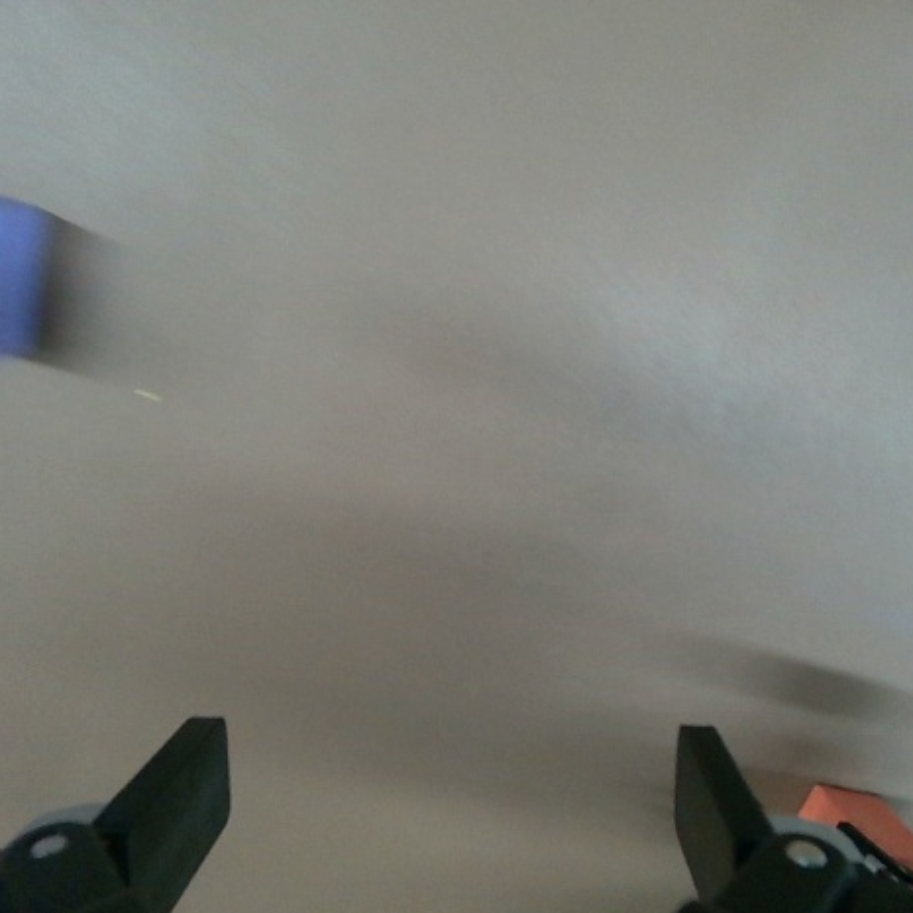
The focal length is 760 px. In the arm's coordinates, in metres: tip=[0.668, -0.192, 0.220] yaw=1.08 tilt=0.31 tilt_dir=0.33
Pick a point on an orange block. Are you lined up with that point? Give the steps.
Orange block: at (829, 804)
Spot straight below the gripper: (374, 476)
Gap right in the image ≈ 0.281 m
Gap up in the image ≈ -0.246 m
Image right, in the arm's axes = (cos(yaw), sin(yaw)) = (cos(1.08), sin(1.08)) = (0.471, 0.882)
Image up, in the arm's axes = (-sin(yaw), cos(yaw)) = (-0.882, 0.471)
Move = gap right · image right + gap up · image up = 0.281 · (0.471, 0.882) + (-0.246) · (-0.882, 0.471) = (0.349, 0.132) m
Target = tip + move = (0.668, -0.192) + (0.349, 0.132) = (1.017, -0.060) m
Length of the move = √(0.349² + 0.132²) = 0.373 m
Lined up (within 0.02 m)? 0.373 ≥ 0.02, so no
